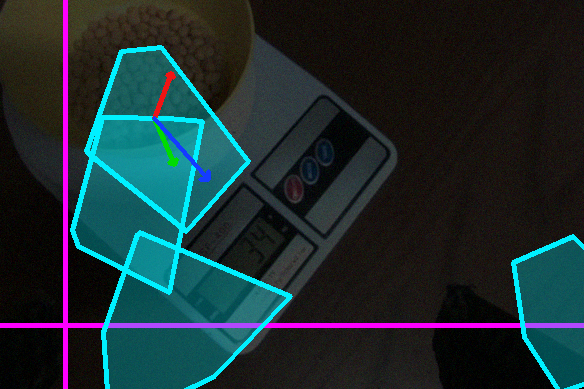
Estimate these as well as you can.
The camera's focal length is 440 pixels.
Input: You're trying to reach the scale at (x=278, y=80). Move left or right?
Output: right
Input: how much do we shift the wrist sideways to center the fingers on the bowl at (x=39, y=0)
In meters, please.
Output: 0.107 metres left
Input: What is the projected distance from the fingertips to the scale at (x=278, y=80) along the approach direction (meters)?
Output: approx. 0.191 metres
